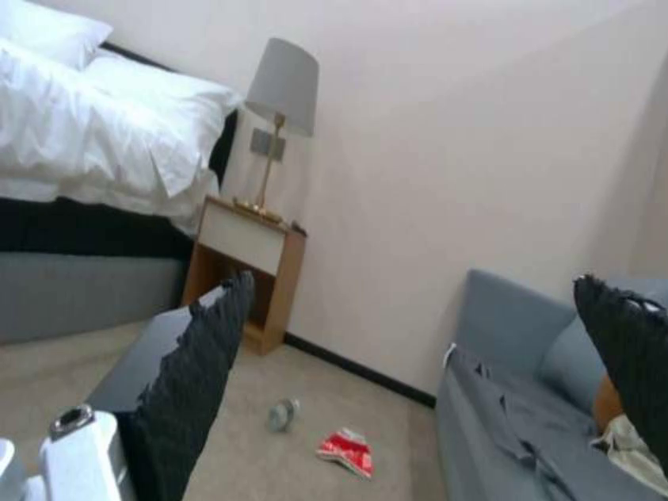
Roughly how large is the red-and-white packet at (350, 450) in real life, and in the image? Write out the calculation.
Real size: about 14.7 cm
Endpoints: (325, 439), (371, 460)
Size in the image = sqrt((371 - 325)^2 + (460 - 439)^2) = 51 px
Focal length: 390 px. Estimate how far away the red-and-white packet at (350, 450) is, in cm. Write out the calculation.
Depth = focal length * real size / size in the image = 390 * 14.7 / 51 = 112.4 cm
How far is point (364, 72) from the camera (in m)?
2.00
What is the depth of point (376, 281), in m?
2.02
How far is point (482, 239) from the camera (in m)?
1.98
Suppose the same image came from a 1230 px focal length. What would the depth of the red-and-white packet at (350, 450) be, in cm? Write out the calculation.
Depth = focal length * real size / size in the image = 1230 * 14.7 / 51 = 354.5 cm
